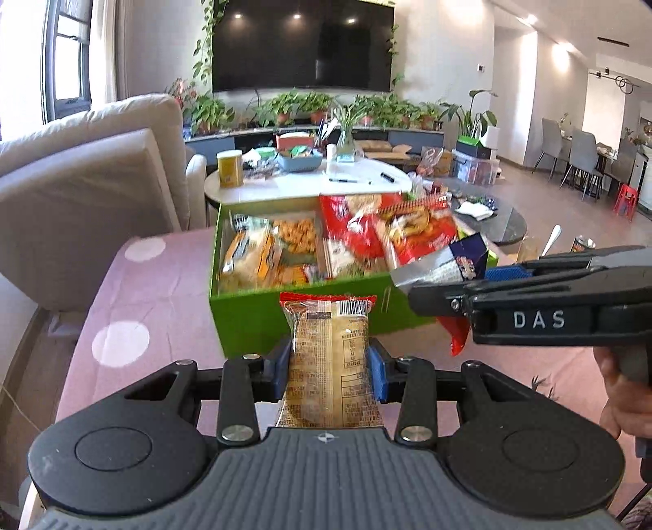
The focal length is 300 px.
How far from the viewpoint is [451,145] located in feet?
9.102

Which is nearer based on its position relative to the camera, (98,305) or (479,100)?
(98,305)

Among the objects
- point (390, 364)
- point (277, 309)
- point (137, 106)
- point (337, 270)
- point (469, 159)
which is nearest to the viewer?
point (390, 364)

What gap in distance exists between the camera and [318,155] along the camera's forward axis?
1.098m

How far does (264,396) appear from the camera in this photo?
98 mm

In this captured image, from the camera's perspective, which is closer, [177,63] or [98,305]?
[98,305]

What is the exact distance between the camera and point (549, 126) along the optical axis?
118.43 inches

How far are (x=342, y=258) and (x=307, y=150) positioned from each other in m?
1.018

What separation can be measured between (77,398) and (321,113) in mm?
2573

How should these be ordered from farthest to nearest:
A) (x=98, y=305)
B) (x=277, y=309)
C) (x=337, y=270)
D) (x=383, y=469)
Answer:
(x=98, y=305) → (x=337, y=270) → (x=277, y=309) → (x=383, y=469)

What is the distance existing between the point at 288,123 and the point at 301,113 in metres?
0.154

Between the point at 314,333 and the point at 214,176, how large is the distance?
1.084 meters

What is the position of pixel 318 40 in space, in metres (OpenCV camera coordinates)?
(-0.059, -1.939, 2.008)

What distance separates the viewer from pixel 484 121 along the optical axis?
251.4cm

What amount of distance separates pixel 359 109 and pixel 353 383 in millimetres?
2738

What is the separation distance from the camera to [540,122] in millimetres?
3139

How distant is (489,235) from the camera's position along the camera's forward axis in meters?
0.902

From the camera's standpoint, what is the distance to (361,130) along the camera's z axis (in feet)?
7.903

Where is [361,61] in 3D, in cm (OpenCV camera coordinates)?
(31.8, -186.5, 221.1)

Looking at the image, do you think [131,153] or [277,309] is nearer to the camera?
[277,309]

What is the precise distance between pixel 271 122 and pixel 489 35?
277.5cm

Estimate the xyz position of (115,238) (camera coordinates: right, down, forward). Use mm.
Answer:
(-432, -73, 521)

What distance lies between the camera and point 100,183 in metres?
0.404
